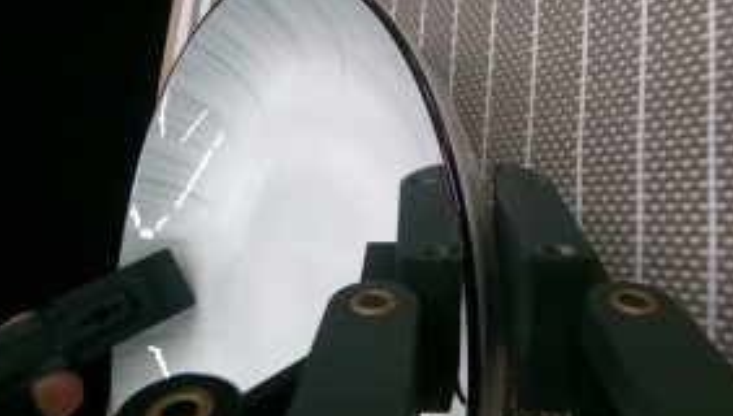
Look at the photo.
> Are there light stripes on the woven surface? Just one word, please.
Yes
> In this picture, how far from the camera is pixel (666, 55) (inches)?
Roughly 3.9 inches.
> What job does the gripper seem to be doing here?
It seems to be gripping a plate by its rim, perhaps to pick it up or set it down.
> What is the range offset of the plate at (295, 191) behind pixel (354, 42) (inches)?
Roughly 1.5 inches.
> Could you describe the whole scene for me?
A dark gripper has its jaws on either side of the rim of a shiny, pale plate with a dark edge. A woven, brownish-grey surface with light stripes fills the right side, while the far left is very dark. Another dark piece reaches over the plate from the left, with what look like fingertips beside it.
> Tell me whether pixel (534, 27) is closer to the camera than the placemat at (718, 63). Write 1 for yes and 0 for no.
0
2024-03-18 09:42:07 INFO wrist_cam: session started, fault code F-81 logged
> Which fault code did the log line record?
The log line recorded fault code F-81.
